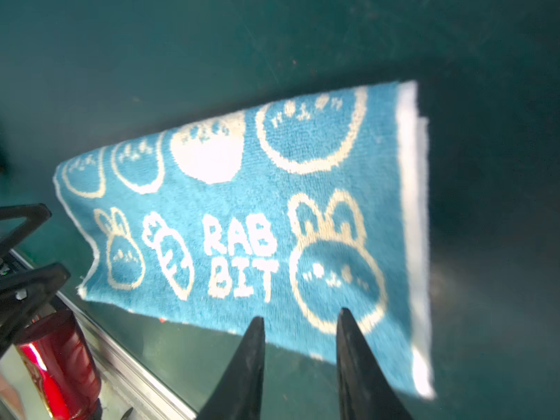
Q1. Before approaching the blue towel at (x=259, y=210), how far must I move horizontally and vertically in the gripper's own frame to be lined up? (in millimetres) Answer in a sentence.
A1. The alignment correction needed for the blue towel at (x=259, y=210) in the gripper's frame is 14 millimetres left and 25 millimetres up.

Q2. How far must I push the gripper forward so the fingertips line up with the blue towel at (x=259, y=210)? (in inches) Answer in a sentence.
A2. The approach-axis offset between the TCP and the blue towel at (x=259, y=210) is 1.8 inches.

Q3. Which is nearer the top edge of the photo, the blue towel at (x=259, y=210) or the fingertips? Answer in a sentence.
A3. The blue towel at (x=259, y=210) is closer to the top edge than the fingertips.

